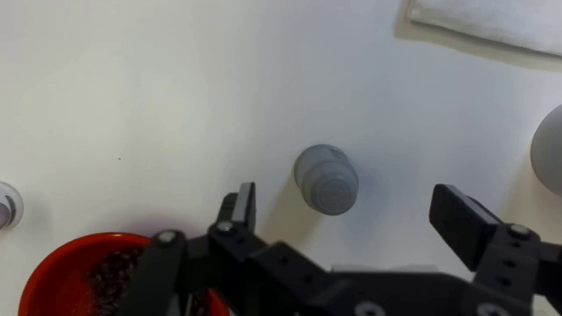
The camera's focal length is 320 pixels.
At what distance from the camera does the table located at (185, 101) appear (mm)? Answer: approx. 266 millimeters
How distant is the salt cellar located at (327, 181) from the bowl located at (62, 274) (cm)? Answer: approx. 22.6 centimeters
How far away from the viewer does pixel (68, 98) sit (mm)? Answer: approx. 271 millimeters
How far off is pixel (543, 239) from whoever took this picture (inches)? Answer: approx. 10.4 inches
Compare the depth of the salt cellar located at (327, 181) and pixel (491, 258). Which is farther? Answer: the salt cellar located at (327, 181)
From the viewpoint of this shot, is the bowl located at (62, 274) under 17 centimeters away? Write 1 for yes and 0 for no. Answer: 0
